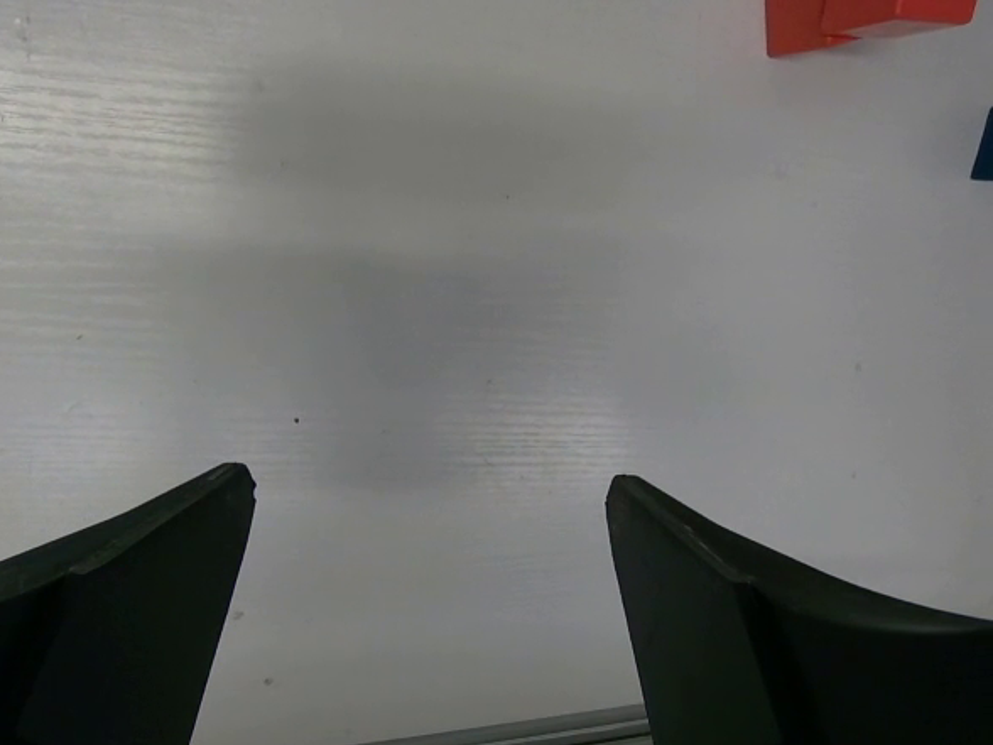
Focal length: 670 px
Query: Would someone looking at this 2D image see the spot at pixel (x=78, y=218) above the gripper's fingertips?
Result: Yes.
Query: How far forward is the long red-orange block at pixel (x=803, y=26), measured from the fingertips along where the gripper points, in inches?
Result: Along the tool axis, the long red-orange block at pixel (x=803, y=26) sits beyond the tool tip by 6.7 inches.
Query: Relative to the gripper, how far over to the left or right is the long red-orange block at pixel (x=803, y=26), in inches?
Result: Relative to the jaws, the side-to-side position of the long red-orange block at pixel (x=803, y=26) is 5.0 inches right.
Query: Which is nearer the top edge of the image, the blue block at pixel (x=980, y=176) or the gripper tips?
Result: The blue block at pixel (x=980, y=176) is closer to the top edge than the gripper tips.
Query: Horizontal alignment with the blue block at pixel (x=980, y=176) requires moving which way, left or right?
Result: For alignment with the blue block at pixel (x=980, y=176), the direction of travel is right.
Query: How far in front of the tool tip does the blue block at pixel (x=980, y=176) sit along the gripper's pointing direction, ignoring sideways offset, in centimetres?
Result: The gripper's remaining advance to be level with the blue block at pixel (x=980, y=176) is 18.5 centimetres.
